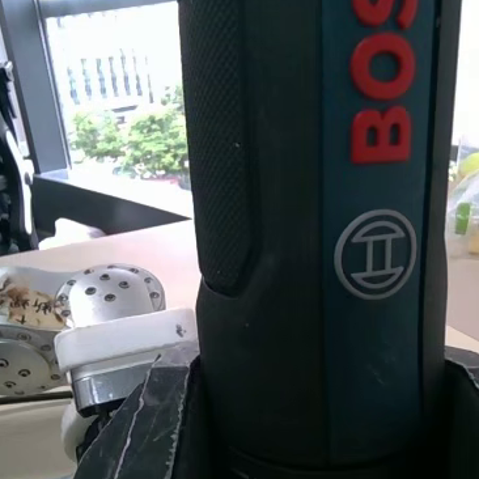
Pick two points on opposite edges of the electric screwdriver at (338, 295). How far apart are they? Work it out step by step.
True size ≈ 3.4 cm
Opposite edges: (199, 295), (445, 295)
Apparent size = 445 − 199 = 246 px
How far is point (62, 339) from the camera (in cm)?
16.0
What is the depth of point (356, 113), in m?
0.06
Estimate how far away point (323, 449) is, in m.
0.07
